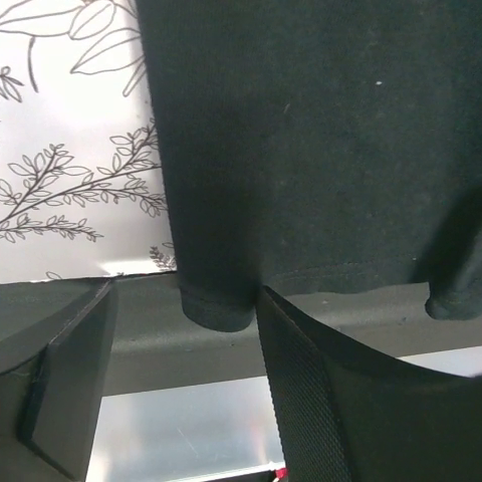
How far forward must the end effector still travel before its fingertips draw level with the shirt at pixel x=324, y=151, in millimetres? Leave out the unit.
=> 10
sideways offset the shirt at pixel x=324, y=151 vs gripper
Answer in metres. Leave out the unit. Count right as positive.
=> +0.041
